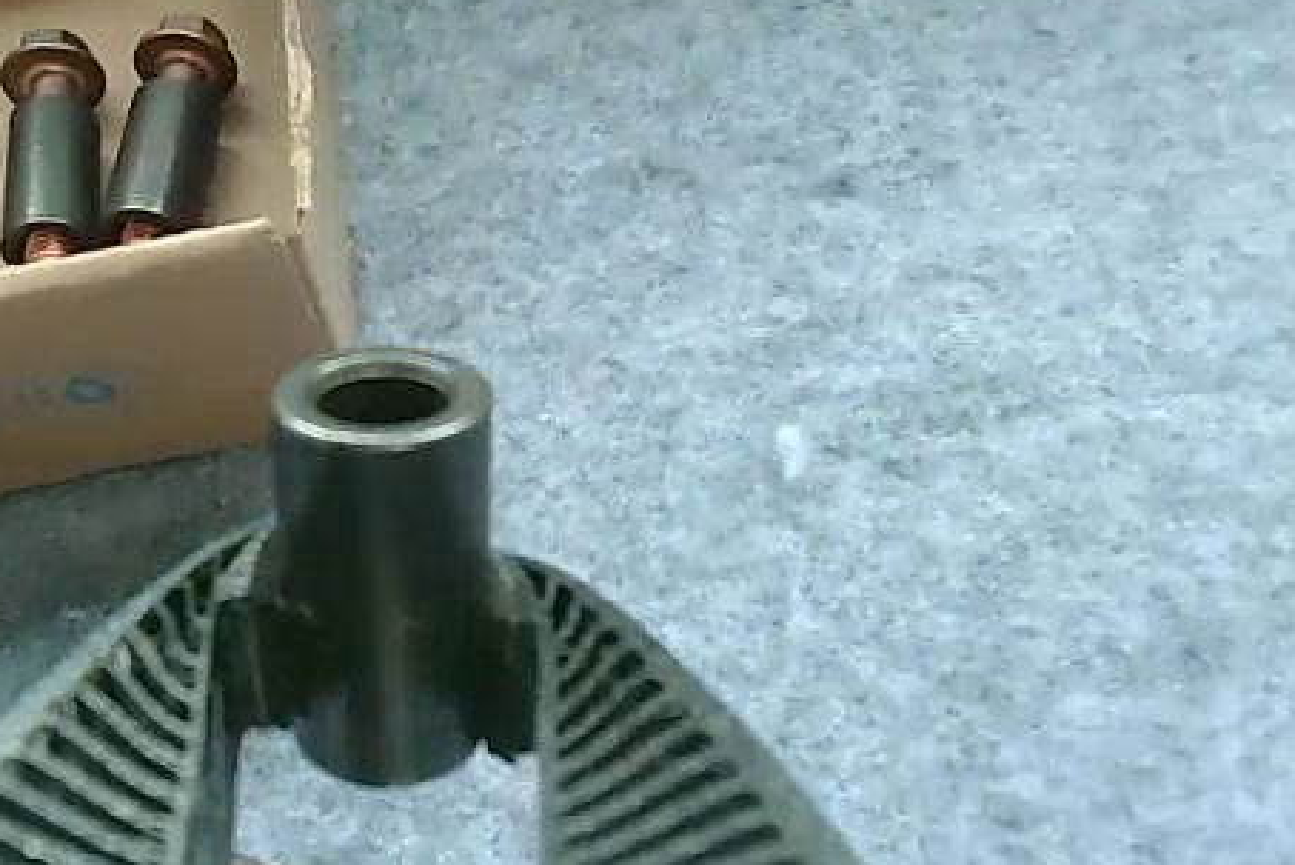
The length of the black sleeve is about 37 mm.
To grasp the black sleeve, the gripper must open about 20 mm.
